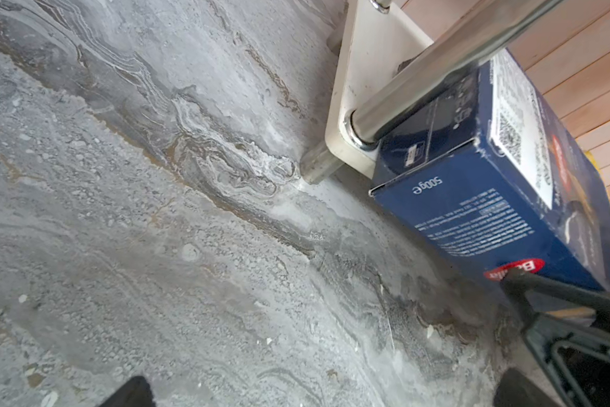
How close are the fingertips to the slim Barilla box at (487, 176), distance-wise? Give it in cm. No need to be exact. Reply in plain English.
The Euclidean distance from the gripper fingertips to the slim Barilla box is 13cm.
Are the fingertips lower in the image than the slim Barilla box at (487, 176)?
Yes.
